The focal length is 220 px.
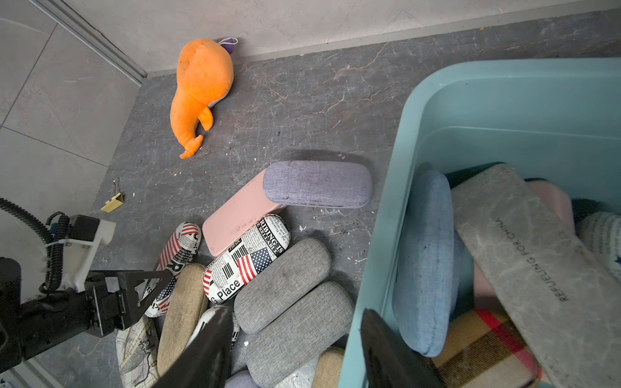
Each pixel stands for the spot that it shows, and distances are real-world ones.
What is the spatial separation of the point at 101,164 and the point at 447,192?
2.743ft

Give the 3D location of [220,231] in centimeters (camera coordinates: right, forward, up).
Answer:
(-13.1, 36.4, -5.9)

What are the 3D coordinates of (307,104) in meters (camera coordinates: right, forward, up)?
(0.017, 0.410, 0.158)

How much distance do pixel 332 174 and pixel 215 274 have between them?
22.6cm

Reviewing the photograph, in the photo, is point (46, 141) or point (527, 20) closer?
point (527, 20)

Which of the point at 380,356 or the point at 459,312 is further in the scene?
the point at 459,312

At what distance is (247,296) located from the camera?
0.31m

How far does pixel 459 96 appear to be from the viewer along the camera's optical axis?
16.1 cm

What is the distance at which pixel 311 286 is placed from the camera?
0.952 feet

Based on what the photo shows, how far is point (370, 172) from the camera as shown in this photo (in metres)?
0.33

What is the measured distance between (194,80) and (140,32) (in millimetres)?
279

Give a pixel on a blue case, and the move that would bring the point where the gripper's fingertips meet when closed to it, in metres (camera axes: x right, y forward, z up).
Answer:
(427, 262), offset (0.109, 0.090, -0.004)

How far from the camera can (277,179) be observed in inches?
12.46

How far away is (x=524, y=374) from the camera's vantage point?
0.16 m

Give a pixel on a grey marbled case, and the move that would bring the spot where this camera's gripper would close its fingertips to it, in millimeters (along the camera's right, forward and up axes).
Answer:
[537,255], offset (190, 78, 5)

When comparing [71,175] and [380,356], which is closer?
[380,356]

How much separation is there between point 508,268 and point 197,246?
0.42 metres

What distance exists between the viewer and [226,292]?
0.33m

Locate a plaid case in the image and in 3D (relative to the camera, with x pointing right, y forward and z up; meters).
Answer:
[480,343], at (0.157, 0.186, -0.119)

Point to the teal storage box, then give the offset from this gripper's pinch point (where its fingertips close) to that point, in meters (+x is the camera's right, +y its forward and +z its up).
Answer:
(397, 188), offset (0.066, 0.052, 0.054)

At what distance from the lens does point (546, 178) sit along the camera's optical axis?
0.21 m
